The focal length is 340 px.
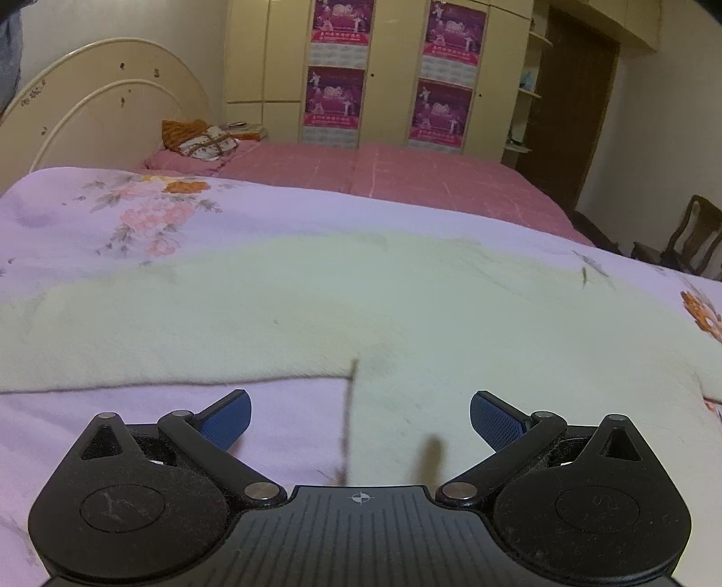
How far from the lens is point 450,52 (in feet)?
5.659

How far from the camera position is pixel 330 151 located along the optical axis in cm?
169.5

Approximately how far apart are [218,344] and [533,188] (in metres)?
1.884

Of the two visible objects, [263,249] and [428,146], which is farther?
[428,146]

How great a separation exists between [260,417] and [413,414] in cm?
8.4

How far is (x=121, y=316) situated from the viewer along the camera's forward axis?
0.669 ft

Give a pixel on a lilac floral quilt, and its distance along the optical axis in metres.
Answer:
(136,217), 0.294 metres

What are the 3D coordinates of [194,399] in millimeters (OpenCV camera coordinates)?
(-94, 48, 173)

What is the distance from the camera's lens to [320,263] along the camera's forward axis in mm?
274

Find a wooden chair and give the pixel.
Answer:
[695,235]

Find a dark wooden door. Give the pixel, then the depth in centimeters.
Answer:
(573, 113), 222.7 centimeters

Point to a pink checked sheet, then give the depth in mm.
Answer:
(406, 176), 1335 mm

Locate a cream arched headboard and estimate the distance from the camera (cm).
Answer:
[104,104], 81.1 cm

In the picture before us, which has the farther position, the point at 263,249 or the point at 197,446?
the point at 263,249

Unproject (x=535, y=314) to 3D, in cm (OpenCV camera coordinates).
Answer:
(14.9, -0.1, 26.2)

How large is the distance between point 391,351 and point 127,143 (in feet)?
4.792

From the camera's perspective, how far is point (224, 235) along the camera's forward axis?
0.943 ft

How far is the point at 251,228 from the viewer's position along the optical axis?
0.300 meters

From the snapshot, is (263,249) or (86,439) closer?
(86,439)

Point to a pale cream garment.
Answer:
(339, 307)

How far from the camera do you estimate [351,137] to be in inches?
85.33

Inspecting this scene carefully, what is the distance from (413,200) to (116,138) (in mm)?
1195

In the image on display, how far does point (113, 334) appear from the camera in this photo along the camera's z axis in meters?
0.191
